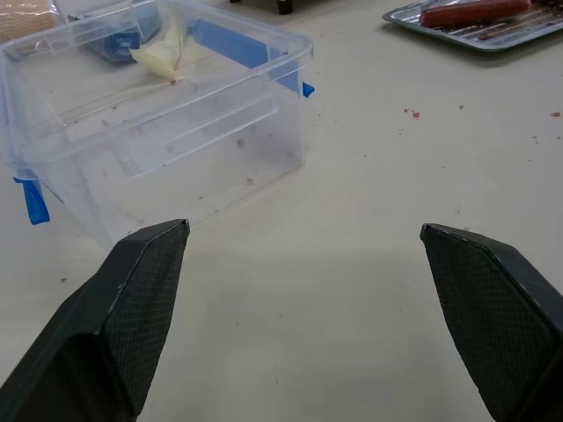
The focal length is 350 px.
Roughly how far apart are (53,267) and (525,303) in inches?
7.58

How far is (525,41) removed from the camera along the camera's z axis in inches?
10.69

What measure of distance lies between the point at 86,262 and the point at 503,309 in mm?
173

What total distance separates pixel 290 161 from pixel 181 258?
12.1cm

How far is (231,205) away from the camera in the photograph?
0.628 feet

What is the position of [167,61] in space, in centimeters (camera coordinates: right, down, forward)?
(-10.7, -14.2, 32.5)

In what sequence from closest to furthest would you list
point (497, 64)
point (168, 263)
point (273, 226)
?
point (168, 263) → point (273, 226) → point (497, 64)

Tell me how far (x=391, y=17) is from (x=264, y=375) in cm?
36.6

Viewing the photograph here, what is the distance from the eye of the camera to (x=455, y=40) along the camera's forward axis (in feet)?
0.946

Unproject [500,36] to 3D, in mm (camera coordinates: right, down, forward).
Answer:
(175, -142, 275)

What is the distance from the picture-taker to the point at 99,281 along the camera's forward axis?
0.208 ft

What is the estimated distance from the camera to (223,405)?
0.357ft

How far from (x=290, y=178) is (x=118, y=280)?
145mm

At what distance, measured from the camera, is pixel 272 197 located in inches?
7.50

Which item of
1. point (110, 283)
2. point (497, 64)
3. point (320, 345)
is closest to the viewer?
point (110, 283)

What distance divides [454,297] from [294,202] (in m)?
0.109

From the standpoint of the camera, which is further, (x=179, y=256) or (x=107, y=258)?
(x=179, y=256)

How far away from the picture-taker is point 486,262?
71 millimetres

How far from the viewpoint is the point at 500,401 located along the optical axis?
67 mm

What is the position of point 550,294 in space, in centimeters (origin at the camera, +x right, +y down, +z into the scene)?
(4.8, 1.5, 6.2)

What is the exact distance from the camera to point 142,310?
0.226ft

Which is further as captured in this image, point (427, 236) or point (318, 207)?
point (318, 207)
